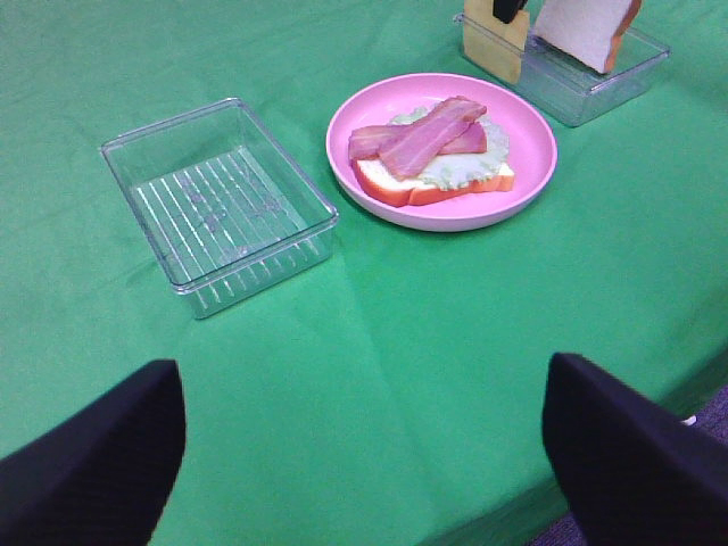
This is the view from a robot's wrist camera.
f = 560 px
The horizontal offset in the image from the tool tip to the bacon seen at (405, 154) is 2 inches to the right.
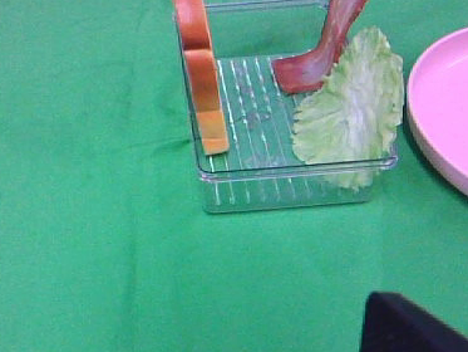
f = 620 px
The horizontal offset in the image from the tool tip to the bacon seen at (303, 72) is 5 inches to the right.
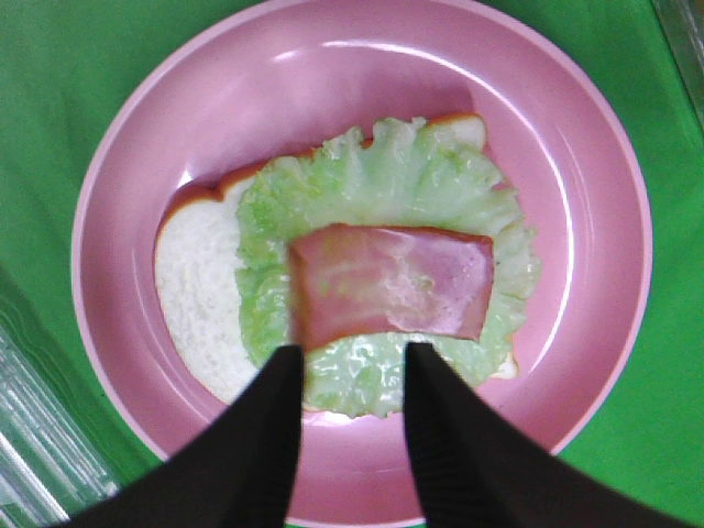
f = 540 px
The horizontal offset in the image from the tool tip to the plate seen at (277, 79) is 1 inch to the left.
